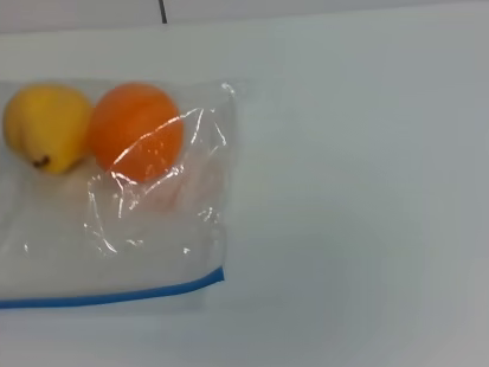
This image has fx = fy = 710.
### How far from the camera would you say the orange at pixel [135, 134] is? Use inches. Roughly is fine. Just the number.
22

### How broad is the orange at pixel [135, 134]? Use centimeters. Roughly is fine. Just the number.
7

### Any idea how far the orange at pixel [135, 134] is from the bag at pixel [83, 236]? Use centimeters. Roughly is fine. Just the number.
9

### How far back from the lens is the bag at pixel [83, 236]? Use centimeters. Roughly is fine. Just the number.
53

